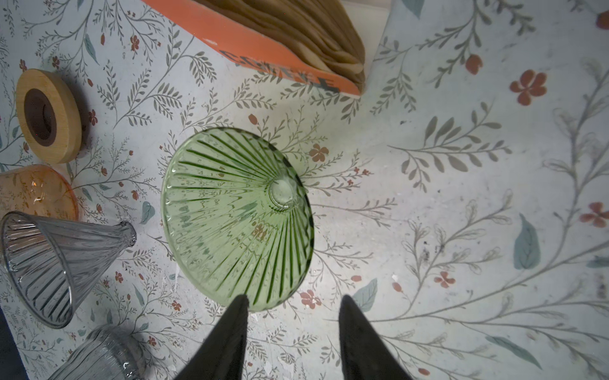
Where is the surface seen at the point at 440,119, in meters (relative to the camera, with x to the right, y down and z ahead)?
(0.096, -0.040, 0.139)

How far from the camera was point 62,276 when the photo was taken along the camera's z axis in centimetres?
23.3

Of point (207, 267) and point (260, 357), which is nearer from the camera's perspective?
point (207, 267)

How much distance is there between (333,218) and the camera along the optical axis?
0.580 feet

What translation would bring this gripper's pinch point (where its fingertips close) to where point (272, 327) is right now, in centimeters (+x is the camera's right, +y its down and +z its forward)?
(-2.1, 8.8, 12.6)

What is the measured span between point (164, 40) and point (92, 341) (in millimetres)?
355

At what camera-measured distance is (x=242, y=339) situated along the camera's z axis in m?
0.08

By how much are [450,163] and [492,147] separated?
2.3cm

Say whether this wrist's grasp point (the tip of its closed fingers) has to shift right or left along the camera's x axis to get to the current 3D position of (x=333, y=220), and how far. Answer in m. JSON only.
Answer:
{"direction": "right", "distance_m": 0.034}

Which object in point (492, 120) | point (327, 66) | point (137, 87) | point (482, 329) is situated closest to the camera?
point (327, 66)

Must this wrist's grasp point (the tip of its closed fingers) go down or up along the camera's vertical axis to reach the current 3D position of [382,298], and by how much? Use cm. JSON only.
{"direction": "down", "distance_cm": 3.6}

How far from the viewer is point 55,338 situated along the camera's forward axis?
0.41 metres

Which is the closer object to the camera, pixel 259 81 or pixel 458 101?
pixel 458 101

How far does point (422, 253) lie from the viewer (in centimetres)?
15.8

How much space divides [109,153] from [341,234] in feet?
0.93

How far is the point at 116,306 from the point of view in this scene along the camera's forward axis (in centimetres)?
31.5

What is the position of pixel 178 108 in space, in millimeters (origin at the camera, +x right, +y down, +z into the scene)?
(-113, -71, 211)

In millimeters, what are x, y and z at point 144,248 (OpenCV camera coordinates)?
(-186, 75, 268)

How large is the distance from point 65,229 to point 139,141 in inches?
3.96

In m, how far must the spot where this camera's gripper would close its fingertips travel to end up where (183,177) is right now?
0.09

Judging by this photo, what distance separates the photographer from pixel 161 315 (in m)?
0.28

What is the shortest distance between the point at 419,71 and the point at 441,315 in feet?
0.55

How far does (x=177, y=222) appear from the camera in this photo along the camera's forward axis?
131 mm

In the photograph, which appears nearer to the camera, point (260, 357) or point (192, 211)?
point (192, 211)

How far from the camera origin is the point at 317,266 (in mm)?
190

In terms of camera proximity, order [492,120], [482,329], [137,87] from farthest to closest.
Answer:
[137,87], [482,329], [492,120]

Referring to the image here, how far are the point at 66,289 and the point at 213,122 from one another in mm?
234
